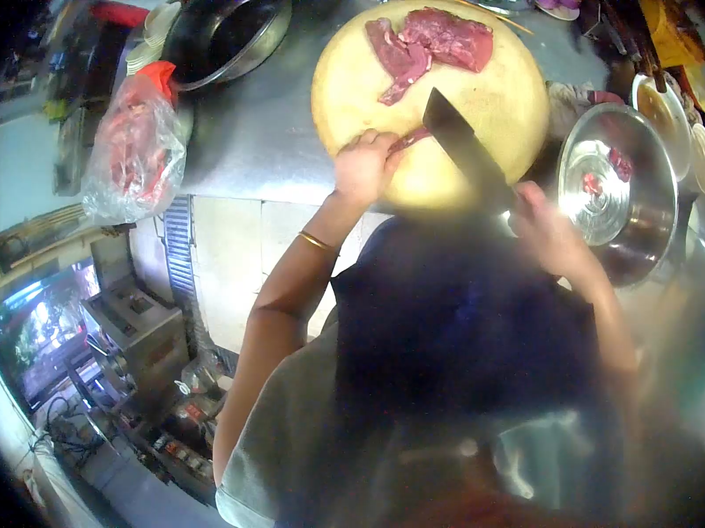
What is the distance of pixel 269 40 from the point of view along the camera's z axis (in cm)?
39.2

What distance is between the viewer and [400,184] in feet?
1.366

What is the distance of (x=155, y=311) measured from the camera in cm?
161.3

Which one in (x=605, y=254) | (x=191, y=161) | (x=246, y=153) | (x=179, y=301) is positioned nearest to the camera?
(x=605, y=254)

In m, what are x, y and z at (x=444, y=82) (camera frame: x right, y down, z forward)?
(0.150, -0.304, 0.360)

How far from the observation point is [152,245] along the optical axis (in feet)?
5.584

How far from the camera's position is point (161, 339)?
5.133 ft

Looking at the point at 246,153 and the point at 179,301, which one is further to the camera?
the point at 179,301

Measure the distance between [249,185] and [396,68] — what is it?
1.307 ft

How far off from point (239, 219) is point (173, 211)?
716 mm

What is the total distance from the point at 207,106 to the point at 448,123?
2.122 feet

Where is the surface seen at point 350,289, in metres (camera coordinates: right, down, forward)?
(-0.002, 0.029, 0.312)

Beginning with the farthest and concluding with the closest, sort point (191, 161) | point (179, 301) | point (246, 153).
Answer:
point (179, 301)
point (191, 161)
point (246, 153)

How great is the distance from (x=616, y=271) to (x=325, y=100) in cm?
61.0

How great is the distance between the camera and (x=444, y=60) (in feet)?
1.063

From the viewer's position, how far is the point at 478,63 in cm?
30.9

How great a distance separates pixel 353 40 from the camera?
36.5 centimetres

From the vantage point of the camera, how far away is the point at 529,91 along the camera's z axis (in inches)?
12.15

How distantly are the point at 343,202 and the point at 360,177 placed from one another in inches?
1.66

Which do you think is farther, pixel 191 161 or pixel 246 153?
pixel 191 161

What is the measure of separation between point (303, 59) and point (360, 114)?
261 millimetres

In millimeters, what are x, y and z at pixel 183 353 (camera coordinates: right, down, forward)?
(-1324, 690, 1731)
